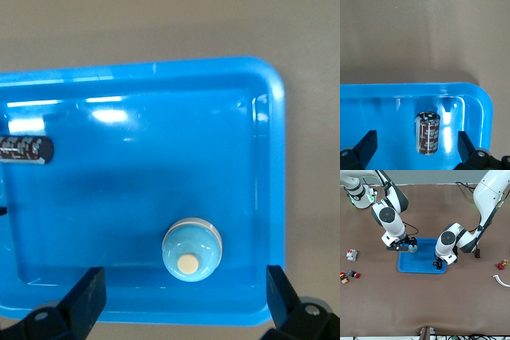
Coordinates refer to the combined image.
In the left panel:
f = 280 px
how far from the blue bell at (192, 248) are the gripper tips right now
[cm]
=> The gap is 10.4 cm.
